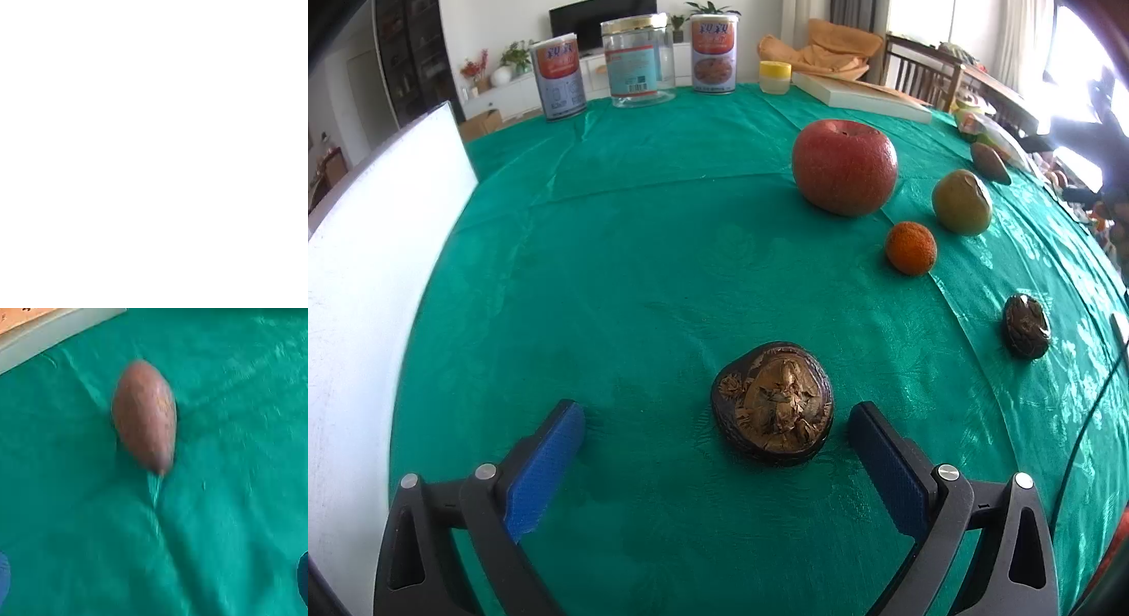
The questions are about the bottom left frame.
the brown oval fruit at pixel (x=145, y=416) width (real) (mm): 41
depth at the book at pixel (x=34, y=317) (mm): 309
